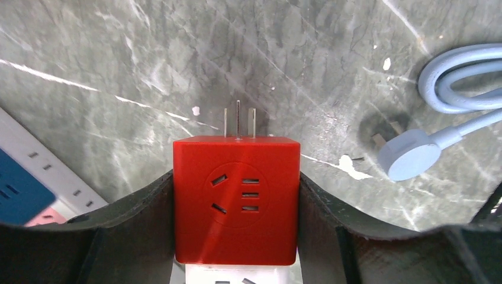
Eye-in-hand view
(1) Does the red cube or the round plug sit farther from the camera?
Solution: the round plug
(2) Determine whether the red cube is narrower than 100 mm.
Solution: yes
